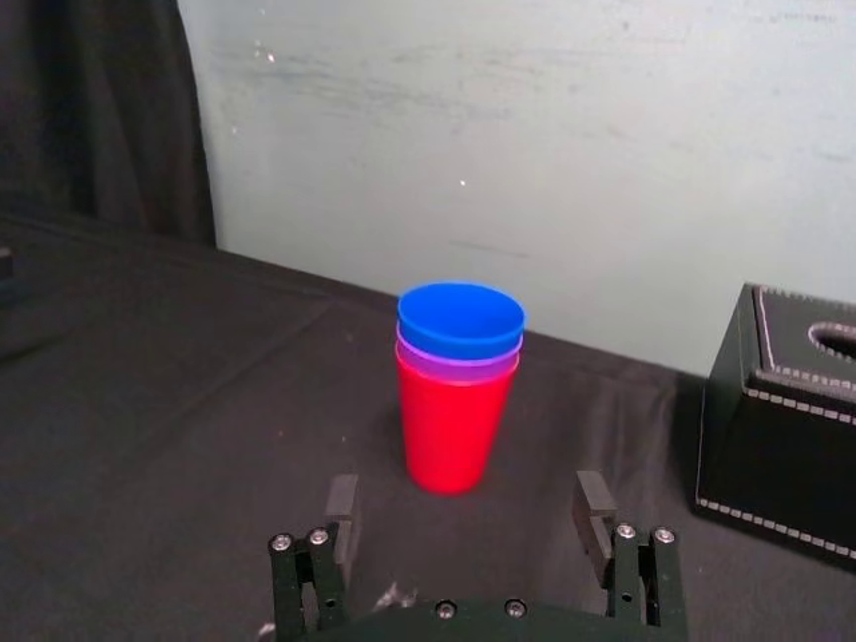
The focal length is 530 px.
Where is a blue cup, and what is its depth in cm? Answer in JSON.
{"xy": [464, 321], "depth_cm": 29.5}
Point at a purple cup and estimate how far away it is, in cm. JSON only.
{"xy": [444, 368], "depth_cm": 24.3}
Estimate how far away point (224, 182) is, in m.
0.907
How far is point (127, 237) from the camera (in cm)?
59.8
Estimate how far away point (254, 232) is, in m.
0.927
